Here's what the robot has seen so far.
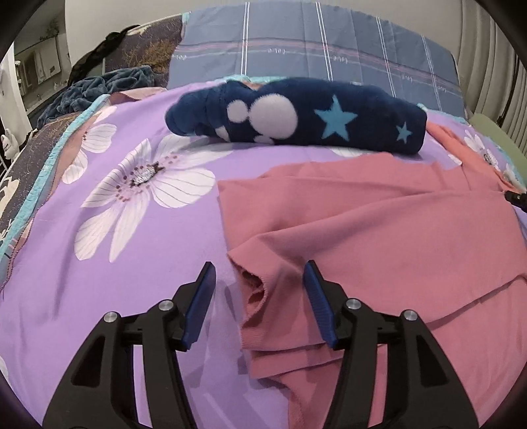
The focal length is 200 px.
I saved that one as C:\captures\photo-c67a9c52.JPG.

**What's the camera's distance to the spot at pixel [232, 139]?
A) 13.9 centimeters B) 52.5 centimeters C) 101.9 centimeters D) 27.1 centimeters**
D

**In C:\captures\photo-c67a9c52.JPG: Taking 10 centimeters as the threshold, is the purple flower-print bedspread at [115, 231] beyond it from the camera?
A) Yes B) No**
A

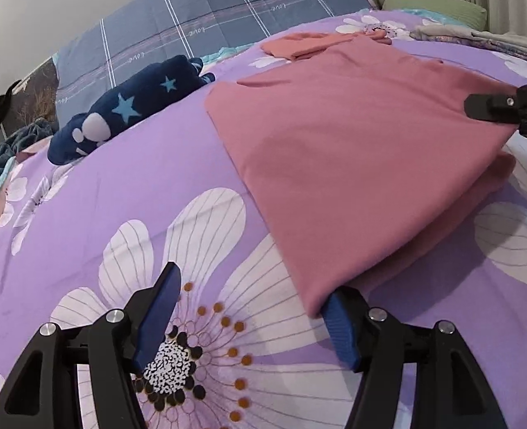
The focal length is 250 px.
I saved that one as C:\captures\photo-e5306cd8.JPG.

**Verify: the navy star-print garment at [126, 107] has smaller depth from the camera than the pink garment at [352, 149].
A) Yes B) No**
B

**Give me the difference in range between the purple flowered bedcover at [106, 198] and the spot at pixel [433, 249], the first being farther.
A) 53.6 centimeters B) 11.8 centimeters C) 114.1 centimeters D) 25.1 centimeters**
B

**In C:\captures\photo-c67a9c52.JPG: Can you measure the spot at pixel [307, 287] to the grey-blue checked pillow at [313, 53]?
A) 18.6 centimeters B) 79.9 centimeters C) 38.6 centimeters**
B

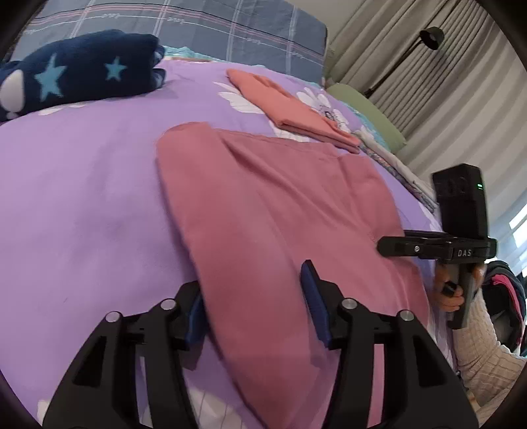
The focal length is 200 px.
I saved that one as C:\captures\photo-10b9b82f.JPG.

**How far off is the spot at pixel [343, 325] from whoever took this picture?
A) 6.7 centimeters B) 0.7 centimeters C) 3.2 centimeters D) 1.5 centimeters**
A

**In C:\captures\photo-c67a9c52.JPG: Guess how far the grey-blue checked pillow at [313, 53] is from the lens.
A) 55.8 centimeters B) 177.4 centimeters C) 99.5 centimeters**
A

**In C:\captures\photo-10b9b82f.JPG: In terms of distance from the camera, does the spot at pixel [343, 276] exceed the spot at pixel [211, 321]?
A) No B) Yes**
B

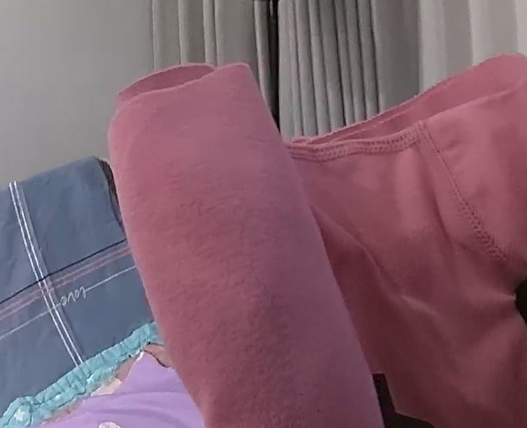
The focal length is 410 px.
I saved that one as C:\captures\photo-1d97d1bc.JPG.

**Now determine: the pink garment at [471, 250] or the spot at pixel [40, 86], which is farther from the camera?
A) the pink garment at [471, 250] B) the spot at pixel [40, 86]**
B

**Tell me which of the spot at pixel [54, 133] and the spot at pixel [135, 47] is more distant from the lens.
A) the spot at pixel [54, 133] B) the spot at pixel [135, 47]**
B

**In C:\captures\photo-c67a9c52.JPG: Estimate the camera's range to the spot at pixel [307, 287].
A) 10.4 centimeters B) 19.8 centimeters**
A

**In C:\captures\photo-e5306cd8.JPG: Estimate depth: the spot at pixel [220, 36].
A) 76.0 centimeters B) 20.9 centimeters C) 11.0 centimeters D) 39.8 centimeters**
A

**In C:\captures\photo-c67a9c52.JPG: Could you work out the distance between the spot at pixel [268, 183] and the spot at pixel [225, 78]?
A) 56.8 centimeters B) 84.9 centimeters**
A

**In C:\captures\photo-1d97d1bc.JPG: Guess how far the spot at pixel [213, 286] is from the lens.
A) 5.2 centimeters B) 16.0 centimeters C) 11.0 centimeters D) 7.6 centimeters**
D

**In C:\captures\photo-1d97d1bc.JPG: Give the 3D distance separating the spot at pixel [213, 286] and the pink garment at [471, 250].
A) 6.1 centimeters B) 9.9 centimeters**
B

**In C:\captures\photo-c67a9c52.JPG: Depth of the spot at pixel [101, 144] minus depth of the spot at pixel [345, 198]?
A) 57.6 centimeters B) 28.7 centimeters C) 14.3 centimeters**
C

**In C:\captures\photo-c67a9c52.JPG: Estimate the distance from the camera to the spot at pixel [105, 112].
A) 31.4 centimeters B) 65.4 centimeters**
A

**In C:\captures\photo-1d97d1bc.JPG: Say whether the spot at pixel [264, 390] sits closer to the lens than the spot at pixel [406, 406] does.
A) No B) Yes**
B

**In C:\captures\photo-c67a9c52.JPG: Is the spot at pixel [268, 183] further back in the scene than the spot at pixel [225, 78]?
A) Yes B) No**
B

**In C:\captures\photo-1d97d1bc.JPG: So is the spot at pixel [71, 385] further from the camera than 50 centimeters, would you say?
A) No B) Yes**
B

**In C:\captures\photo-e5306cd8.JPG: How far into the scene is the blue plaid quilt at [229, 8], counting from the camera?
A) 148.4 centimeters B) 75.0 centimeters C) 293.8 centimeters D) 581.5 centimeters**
B

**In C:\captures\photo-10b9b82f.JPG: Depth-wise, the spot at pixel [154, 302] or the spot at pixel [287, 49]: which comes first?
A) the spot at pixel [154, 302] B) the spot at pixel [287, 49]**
A

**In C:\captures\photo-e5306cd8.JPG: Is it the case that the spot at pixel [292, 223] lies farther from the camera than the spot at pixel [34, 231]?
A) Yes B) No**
B

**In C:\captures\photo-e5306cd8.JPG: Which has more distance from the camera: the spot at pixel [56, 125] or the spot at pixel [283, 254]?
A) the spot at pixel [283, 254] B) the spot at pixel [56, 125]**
B

